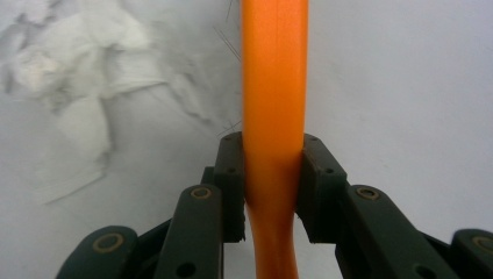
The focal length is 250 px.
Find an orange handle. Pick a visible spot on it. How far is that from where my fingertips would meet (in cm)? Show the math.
Where the fingertips would meet: at (266, 153), depth ~ 11.2 cm
Orange handle: at (274, 23), depth ~ 7.9 cm
Forward = object depth - fingertip depth = 7.9 - 11.2 = -3.3 cm
Right of the fingertips ~ 0.0 cm
Down from the fingertips ~ -4.3 cm
Straight-line distance = sqrt(forward**2 + right**2 + down**2) = sqrt((-3.3)**2 + 0.0**2 + (-4.3)**2) = 5.4 cm
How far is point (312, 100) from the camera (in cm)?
16.4
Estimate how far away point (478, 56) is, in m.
0.168
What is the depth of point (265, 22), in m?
0.079
